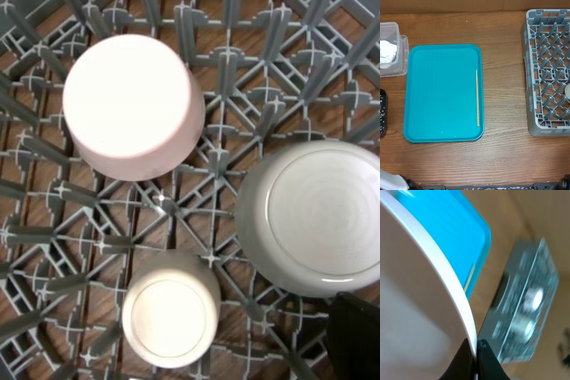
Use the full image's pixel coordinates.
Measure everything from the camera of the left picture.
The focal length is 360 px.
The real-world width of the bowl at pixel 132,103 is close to 10 centimeters.
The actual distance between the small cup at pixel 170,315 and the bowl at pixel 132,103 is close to 15 centimeters.
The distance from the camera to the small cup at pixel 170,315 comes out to 22 centimeters.
